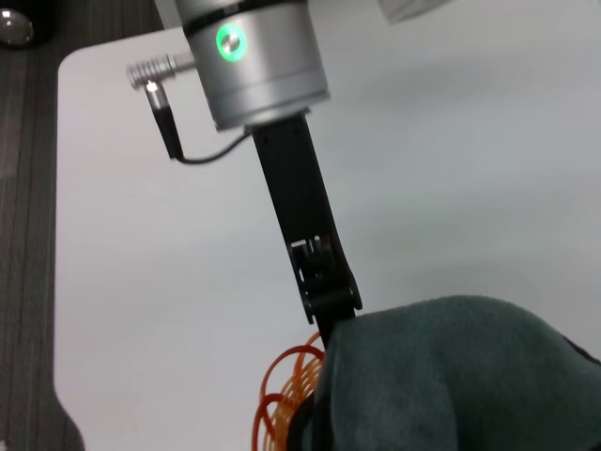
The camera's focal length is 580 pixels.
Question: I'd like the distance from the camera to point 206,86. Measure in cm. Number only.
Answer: 21.9

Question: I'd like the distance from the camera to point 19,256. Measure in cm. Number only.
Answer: 130.3

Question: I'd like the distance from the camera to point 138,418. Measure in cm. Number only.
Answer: 40.2

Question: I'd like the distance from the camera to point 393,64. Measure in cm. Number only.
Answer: 48.4

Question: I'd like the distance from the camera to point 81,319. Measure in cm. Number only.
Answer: 42.9

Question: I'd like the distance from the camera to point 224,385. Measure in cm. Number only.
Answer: 40.2

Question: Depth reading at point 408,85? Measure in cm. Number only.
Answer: 47.4

